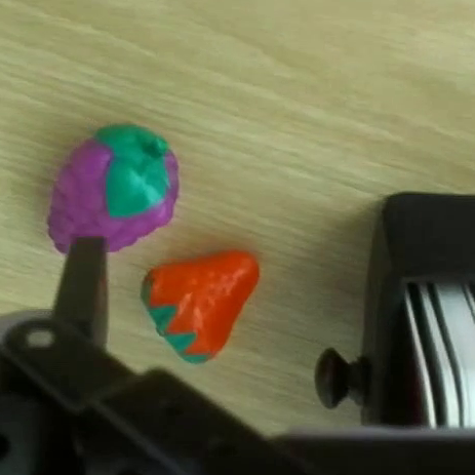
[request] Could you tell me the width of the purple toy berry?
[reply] 0.051 m
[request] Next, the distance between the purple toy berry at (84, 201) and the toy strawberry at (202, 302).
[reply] 0.065 m
